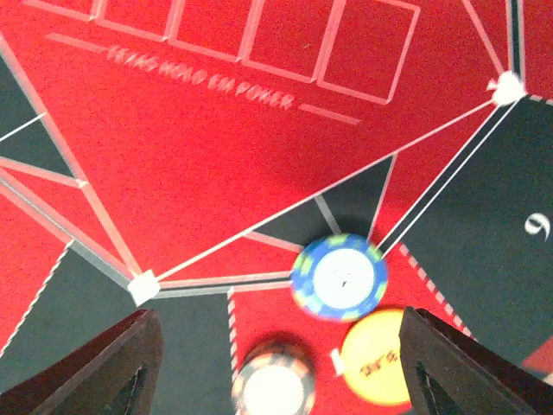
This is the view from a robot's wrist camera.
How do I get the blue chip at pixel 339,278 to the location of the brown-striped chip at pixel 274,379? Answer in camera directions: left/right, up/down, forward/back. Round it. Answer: 1 in to the left, 2 in down, 0 in forward
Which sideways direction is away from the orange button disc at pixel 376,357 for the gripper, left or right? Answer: left
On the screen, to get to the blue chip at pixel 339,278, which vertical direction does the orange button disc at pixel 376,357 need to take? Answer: up
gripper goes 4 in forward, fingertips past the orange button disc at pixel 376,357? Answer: yes
